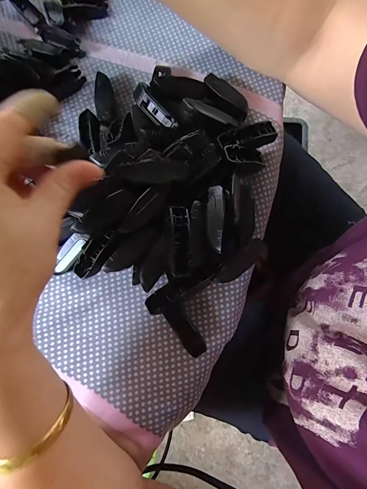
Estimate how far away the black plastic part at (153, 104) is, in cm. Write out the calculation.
Edge pixels: (138, 83), (173, 128)
Real size: about 5.2 cm
Apparent size = sqrt((173 - 138)^2 + (128 - 83)^2) = 57 px
Focal length: about 280 px
Depth = focal length * real size / apparent size = 280 * 5.2 / 57 = 25.5 cm
